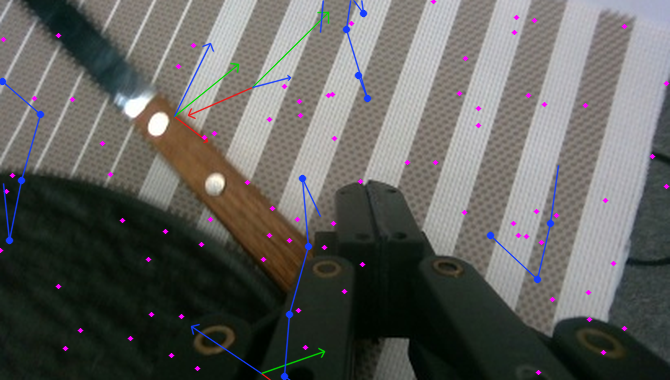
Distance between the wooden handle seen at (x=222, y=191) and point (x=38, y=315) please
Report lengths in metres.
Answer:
0.06
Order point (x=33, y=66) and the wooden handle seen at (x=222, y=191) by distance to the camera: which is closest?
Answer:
wooden handle seen at (x=222, y=191)
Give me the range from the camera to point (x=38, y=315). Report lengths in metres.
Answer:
0.10
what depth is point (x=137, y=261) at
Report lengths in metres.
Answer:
0.10
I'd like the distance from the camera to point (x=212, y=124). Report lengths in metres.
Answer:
0.12
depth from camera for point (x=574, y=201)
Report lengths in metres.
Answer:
0.11
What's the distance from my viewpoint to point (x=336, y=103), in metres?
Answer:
0.12
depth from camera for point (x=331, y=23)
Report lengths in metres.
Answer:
0.13
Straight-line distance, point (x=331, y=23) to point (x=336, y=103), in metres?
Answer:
0.03
